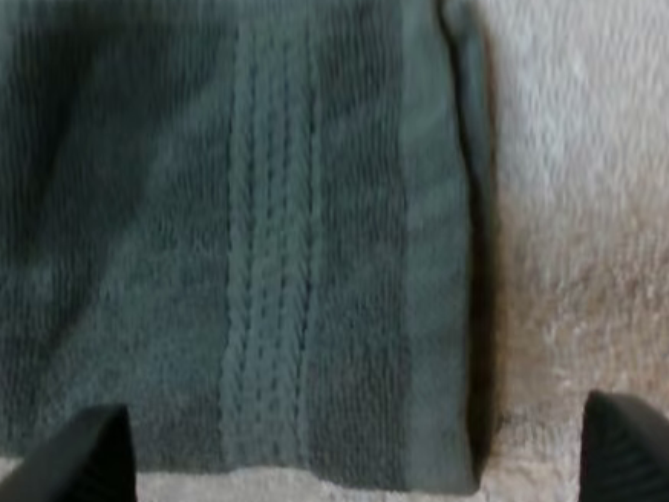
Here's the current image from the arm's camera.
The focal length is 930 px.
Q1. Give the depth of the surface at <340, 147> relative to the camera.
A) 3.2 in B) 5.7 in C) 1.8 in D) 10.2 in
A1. D

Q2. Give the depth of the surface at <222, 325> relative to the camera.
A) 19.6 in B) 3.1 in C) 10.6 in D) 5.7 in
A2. C

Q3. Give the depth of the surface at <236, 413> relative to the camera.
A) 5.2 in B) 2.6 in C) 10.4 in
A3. C

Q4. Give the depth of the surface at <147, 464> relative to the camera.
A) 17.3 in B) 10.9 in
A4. B

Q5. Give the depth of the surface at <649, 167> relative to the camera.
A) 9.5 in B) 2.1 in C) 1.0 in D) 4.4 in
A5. A

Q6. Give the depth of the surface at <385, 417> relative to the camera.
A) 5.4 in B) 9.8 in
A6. B

